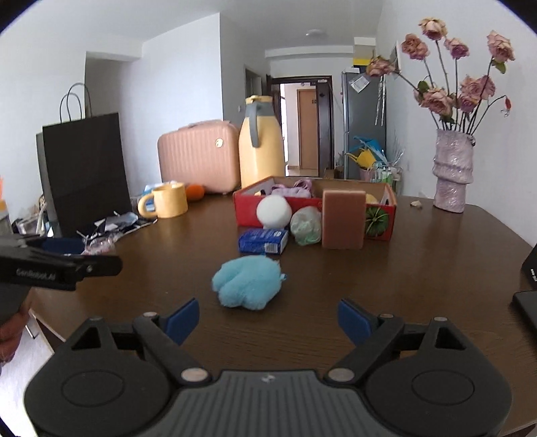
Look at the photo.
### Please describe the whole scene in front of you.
I'm looking across a large brown table in a room with white walls. On it are a blue soft-looking object, a red tray or box with items in it, a yellow mug, a yellow pitcher-like container, a black bag and a vase of pink flowers. Behind the table there is a doorway and a grey fridge-like cabinet, and dark gripper parts show at the bottom of the view.

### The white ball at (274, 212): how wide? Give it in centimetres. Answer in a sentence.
It's about 6.4 cm across.

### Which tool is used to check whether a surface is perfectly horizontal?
A spirit level

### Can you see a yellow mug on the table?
Yes, there is a yellow mug toward the left side of the table.

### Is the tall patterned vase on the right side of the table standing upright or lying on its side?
The vase is standing upright.

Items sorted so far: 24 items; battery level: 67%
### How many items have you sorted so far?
24 items

